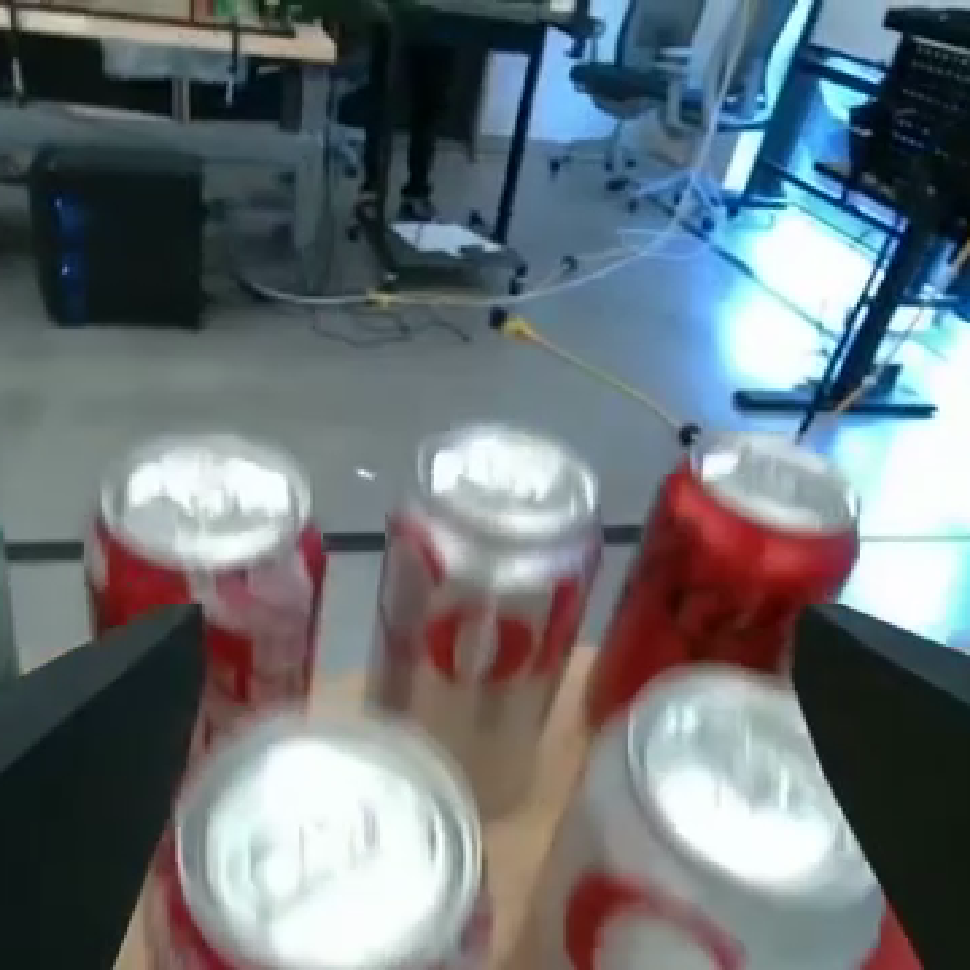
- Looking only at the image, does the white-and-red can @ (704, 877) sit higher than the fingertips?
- no
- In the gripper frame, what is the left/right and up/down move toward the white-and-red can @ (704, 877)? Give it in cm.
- 5 cm to the right / 7 cm down
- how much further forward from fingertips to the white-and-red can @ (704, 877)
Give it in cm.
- 3 cm
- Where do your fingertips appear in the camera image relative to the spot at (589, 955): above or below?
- above
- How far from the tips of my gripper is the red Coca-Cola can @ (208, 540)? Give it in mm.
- 129 mm
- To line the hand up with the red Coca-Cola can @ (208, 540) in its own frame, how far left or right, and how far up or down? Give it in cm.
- 6 cm to the left / 3 cm down
